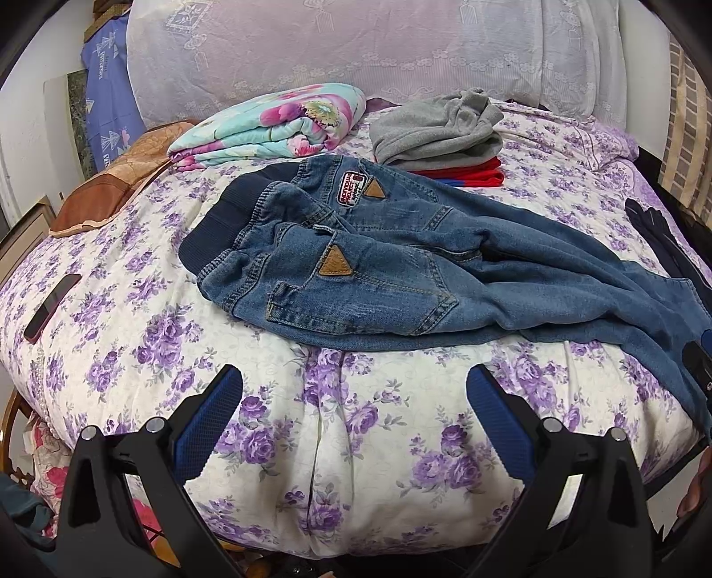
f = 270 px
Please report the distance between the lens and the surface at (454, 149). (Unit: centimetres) 34.8 centimetres
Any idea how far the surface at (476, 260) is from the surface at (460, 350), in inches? 2.9 inches
